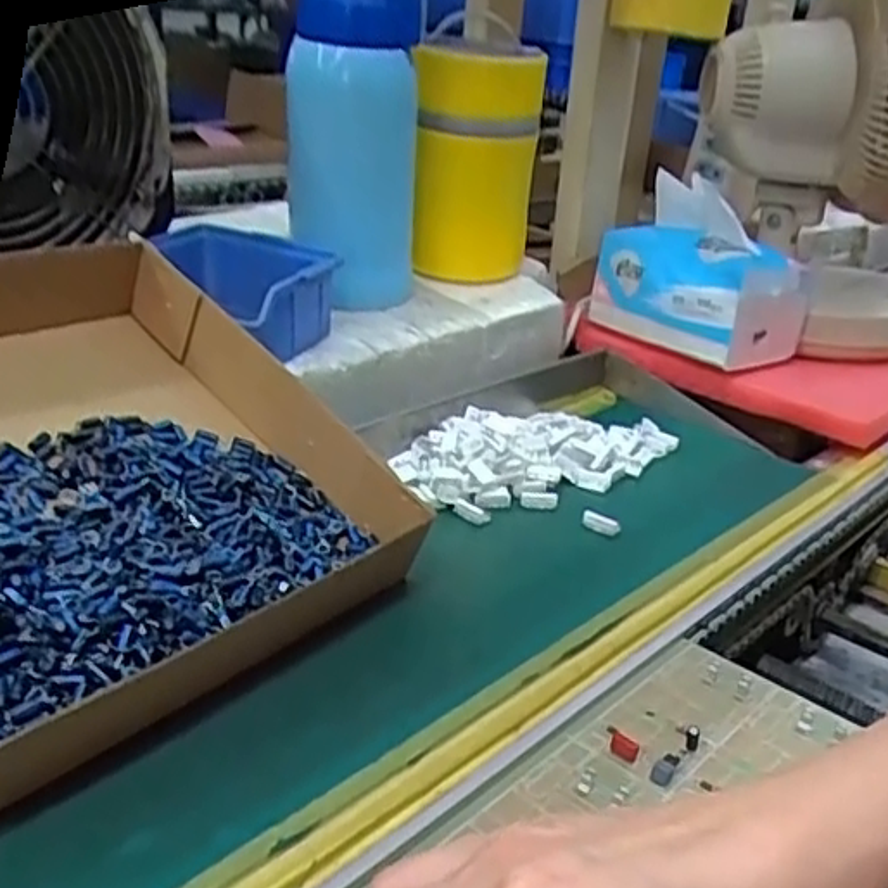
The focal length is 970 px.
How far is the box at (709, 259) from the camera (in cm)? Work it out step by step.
Edge pixels: (603, 237), (806, 308)
Real size ≈ 16.1 cm
Size in pixels = sqrt((806 - 603)^2 + (308 - 237)^2) = 215 px
Depth = focal length * real size / size in pixels = 970 * 16.1 / 215 = 72.6 cm
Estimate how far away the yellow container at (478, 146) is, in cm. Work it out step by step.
Edge pixels: (478, 42), (478, 284)
Real size ≈ 17.0 cm
Size in pixels = 284 - 42 = 242 px
Depth = focal length * real size / size in pixels = 970 * 17.0 / 242 = 68.1 cm
